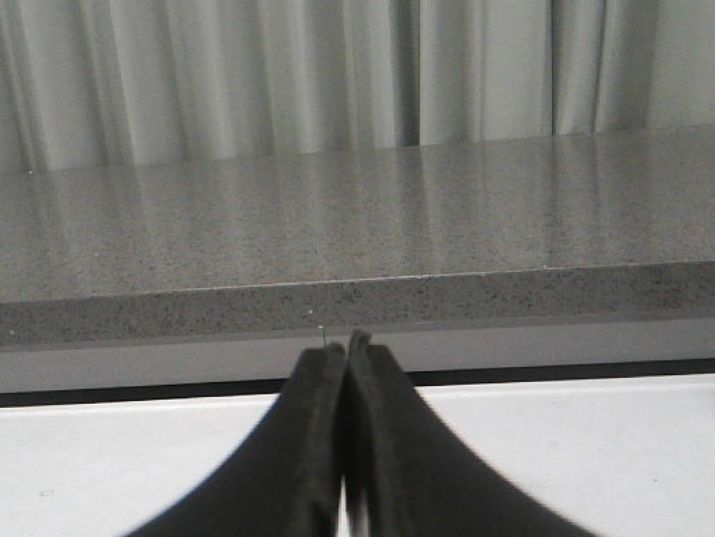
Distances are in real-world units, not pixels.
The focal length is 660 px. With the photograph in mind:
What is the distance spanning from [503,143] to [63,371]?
0.769 metres

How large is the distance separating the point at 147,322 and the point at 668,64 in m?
1.000

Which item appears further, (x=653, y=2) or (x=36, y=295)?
(x=653, y=2)

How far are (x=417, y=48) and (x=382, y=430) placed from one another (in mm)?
1112

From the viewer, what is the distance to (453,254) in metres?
0.560

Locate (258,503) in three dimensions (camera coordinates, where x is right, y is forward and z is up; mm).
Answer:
(-10, 72, -25)

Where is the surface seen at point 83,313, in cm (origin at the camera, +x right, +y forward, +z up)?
(-22.1, 53.9, -3.6)

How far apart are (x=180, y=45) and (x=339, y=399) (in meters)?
1.142

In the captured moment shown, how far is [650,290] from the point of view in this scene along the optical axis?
512 mm

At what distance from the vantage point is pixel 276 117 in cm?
118.8

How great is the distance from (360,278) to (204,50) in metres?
0.751

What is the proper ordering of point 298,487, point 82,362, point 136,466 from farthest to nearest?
point 82,362
point 136,466
point 298,487

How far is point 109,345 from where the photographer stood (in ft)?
1.809

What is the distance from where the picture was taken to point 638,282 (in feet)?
1.676

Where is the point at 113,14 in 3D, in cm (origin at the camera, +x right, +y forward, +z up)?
(-39.9, 107.1, 41.6)

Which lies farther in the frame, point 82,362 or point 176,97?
point 176,97

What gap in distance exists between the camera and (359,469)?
0.098m

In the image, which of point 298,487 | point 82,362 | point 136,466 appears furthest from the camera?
point 82,362

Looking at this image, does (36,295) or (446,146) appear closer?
(36,295)

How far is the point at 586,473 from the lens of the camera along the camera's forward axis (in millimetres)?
434

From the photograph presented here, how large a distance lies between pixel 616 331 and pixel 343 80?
0.782 meters

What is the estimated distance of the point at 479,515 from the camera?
0.227 ft

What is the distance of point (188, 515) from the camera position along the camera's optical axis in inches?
2.72
